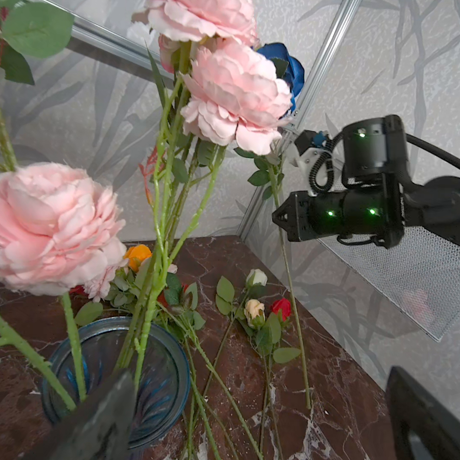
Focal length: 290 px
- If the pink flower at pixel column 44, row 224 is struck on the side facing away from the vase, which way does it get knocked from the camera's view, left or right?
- Right
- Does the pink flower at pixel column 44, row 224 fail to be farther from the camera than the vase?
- Yes
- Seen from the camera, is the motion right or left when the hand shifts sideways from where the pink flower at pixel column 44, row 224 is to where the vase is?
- Right
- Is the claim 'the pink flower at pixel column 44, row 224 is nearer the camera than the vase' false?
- No
